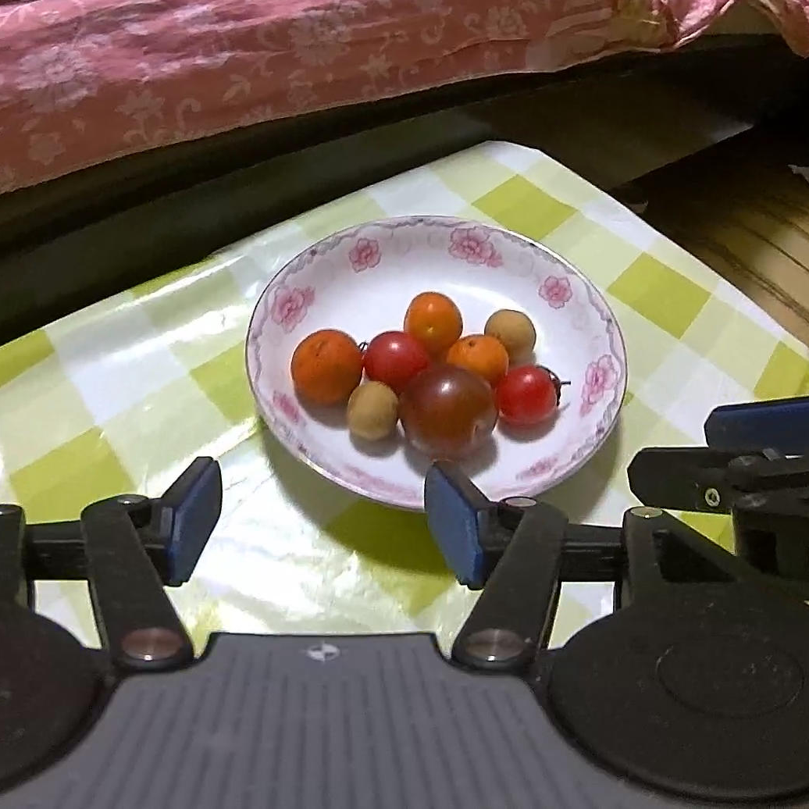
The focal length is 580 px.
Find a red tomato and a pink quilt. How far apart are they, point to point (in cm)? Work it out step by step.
Red tomato: pixel (397, 355), depth ≈ 25.8 cm
Pink quilt: pixel (2, 66), depth ≈ 25.7 cm
Offset in the image plane ≈ 25.8 cm
Depth offset = 25.8 - 25.7 = 0.1 cm
Distance = sqrt(offset in the image plane^2 + depth offset^2) = sqrt(25.8^2 + 0.1^2) = 25.8 cm
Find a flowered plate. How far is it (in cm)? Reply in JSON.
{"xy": [358, 282], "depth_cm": 31.9}
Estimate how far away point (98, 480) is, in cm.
25.2
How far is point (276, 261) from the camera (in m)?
0.34
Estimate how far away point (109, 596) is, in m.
0.07
